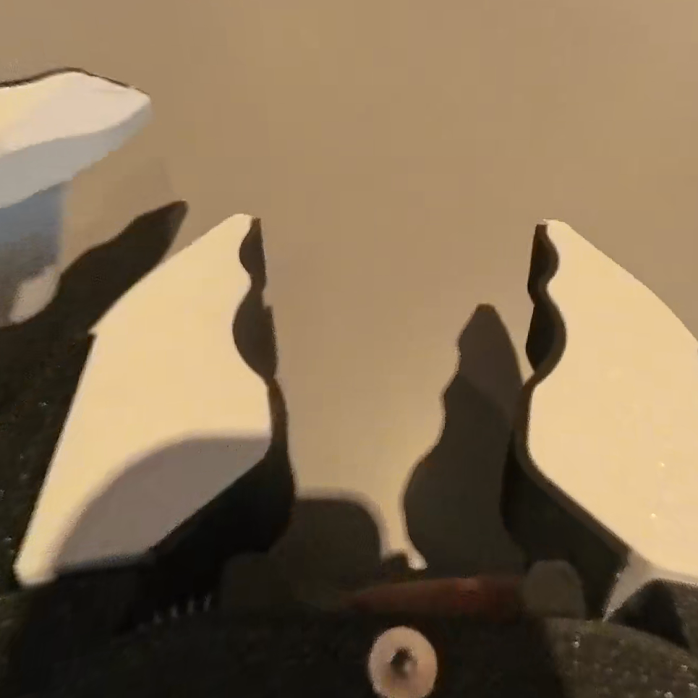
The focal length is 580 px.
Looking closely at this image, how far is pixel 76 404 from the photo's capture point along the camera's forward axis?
0.082 metres

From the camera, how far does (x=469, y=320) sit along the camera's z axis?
0.191m

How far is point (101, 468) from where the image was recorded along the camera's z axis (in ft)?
0.244

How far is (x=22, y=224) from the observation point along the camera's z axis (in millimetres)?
147

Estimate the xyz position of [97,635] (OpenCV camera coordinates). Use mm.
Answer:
(-23, 25, 61)

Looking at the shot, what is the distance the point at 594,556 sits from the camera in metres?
0.068

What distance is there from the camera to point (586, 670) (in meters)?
0.052

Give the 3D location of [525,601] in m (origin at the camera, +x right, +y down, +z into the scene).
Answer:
(0.018, 0.023, 0.060)

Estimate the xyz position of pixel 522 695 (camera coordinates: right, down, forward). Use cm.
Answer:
(1.4, 2.7, 5.1)

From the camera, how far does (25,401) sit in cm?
8.3

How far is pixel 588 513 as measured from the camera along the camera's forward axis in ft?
0.217

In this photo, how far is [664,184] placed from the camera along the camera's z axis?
195 mm
